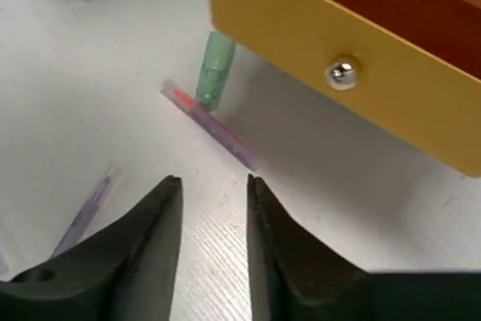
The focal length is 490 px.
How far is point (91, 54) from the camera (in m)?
0.474
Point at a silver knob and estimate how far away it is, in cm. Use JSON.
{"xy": [340, 74], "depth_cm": 30.4}
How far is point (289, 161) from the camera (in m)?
0.428
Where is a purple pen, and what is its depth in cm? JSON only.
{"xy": [171, 90], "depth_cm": 45.7}
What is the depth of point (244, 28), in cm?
34.5
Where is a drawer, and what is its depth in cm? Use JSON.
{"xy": [462, 84], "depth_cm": 27.0}
